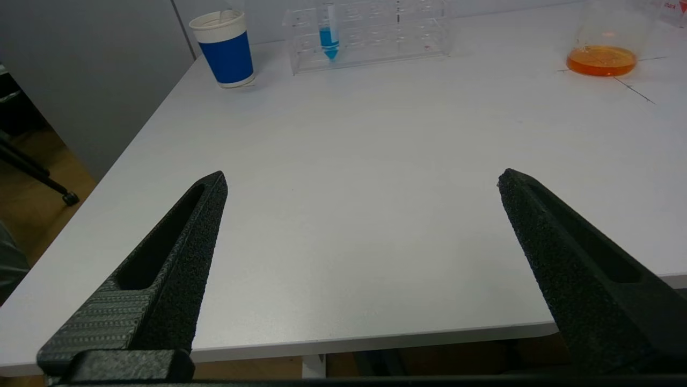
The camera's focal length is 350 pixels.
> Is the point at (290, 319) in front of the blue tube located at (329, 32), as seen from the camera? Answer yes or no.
Yes
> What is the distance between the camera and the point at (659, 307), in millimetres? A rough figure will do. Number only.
66
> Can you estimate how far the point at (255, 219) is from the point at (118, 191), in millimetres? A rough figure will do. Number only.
169
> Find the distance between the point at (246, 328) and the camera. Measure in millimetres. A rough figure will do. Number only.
232
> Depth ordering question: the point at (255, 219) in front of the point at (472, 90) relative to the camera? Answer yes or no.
Yes
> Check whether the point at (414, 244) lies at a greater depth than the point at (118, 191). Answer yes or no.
No
